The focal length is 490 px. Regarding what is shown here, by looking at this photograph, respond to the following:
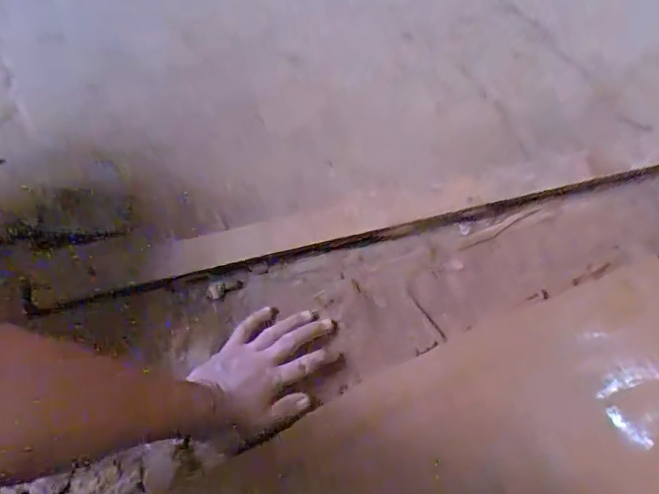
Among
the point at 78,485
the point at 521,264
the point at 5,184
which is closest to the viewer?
the point at 78,485

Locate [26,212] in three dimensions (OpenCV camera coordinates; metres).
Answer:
(-0.500, -0.057, 0.831)

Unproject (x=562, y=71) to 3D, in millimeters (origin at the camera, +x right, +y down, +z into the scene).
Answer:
(307, -231, 623)

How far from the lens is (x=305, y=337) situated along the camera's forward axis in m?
0.56

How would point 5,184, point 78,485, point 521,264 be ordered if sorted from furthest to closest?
point 5,184
point 521,264
point 78,485

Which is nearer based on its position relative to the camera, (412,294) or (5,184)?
(412,294)

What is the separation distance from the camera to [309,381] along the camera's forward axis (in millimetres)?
533

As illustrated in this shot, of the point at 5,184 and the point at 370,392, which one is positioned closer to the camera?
the point at 370,392

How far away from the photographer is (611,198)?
0.58 m

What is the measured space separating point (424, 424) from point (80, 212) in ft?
2.08

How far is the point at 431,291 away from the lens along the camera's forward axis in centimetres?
59.1

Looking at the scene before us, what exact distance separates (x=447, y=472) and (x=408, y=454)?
49mm

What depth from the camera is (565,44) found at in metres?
0.61

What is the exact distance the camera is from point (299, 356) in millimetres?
544

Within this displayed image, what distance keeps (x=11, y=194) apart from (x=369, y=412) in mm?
671

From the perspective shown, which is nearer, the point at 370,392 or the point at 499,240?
the point at 370,392

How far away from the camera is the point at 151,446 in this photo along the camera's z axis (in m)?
0.54

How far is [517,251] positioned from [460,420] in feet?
0.70

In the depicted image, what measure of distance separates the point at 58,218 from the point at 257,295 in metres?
0.46

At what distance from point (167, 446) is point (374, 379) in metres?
0.23

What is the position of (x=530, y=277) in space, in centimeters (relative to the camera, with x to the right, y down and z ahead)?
(24.4, 3.7, 57.9)

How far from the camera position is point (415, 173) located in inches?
23.79

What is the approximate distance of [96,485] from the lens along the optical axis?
52.4 cm
